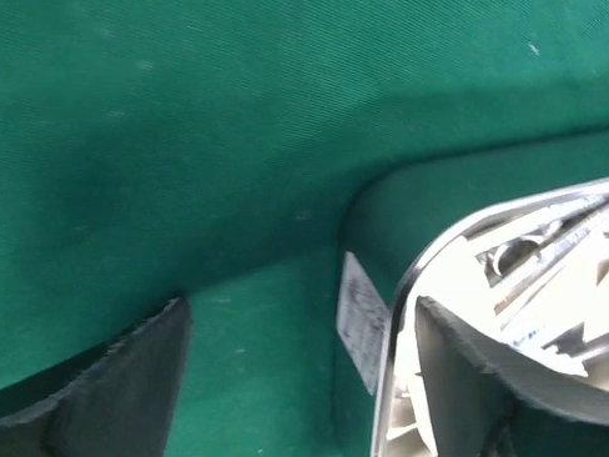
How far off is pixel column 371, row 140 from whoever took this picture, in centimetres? 14.6 centimetres
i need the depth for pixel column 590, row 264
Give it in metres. 0.214 metres
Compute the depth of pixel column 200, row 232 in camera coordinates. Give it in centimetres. 14.0 centimetres
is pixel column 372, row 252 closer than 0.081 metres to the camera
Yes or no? no
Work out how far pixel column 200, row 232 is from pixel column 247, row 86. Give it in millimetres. 43 millimetres
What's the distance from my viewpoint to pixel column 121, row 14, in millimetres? 107 millimetres
